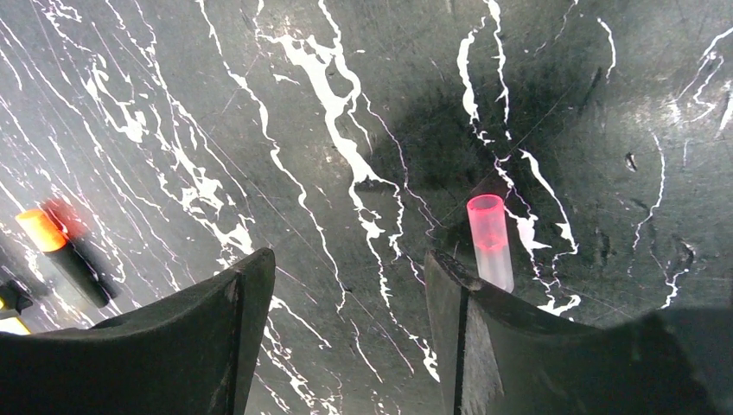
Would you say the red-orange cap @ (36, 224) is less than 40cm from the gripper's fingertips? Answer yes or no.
Yes.
